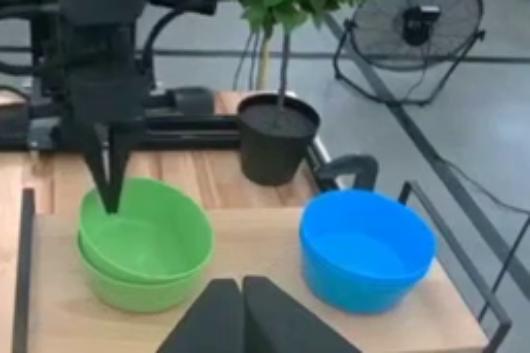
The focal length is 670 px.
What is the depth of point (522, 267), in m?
2.133
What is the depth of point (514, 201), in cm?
239.7
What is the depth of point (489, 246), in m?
2.187
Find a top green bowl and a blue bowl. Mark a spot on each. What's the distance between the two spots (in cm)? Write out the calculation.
Top green bowl: pixel (149, 242), depth ~ 62.4 cm
Blue bowl: pixel (363, 236), depth ~ 63.1 cm
Gap across the image ~ 20.2 cm
Depth gap = 63.1 - 62.4 = 0.7 cm
Distance = sqrt(gap across the image**2 + depth gap**2) = sqrt(20.2**2 + 0.7**2) = 20.2 cm
